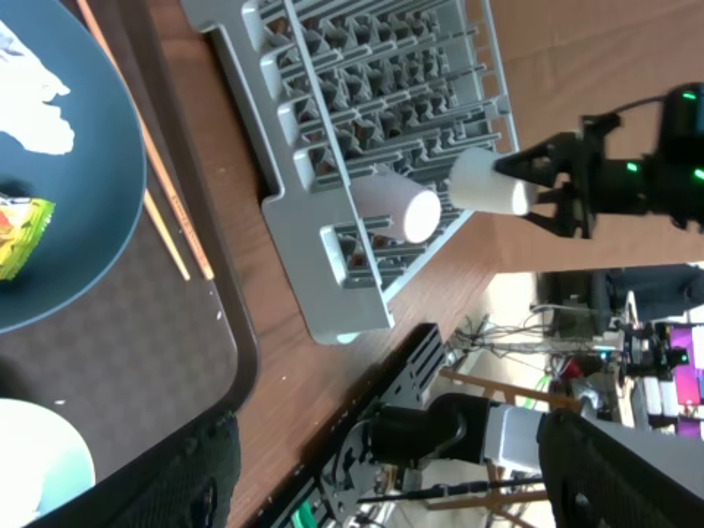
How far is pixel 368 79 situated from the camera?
0.60m

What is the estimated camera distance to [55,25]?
28.8 centimetres

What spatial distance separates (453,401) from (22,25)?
0.45m

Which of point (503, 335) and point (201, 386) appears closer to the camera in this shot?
point (201, 386)

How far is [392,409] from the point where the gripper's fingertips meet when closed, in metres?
0.47

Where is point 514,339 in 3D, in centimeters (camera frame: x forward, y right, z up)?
(331.2, 115.5, -53.7)

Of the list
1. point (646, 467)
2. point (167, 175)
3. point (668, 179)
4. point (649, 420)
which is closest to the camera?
point (646, 467)

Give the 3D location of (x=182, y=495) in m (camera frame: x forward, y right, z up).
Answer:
(0.073, -0.025, -0.035)

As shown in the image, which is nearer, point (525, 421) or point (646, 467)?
point (646, 467)

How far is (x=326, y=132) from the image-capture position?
39.1 centimetres

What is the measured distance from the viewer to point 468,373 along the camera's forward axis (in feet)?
9.52

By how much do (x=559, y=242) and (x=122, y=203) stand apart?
2.612 ft

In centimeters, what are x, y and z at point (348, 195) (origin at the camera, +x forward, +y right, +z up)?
(40.9, -0.2, 5.8)

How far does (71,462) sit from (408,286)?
0.47 meters

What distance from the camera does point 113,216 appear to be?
311 millimetres

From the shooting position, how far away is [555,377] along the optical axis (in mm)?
3358

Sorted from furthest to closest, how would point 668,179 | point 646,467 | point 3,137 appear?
1. point 668,179
2. point 3,137
3. point 646,467

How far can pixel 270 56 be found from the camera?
39.0 centimetres

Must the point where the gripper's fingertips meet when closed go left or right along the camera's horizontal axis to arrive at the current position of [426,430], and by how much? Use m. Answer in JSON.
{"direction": "right", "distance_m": 0.071}

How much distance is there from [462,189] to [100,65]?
14.71 inches

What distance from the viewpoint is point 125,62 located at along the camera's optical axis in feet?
1.18

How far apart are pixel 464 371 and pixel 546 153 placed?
2565mm

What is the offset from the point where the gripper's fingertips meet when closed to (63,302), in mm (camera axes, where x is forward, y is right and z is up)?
(179, -165, 12)

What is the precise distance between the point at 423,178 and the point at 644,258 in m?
0.46

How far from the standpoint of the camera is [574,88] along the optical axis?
2.525 feet

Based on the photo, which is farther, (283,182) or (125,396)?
(283,182)

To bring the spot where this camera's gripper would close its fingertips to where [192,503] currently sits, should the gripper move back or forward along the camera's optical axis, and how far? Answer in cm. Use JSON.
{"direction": "back", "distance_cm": 1.7}
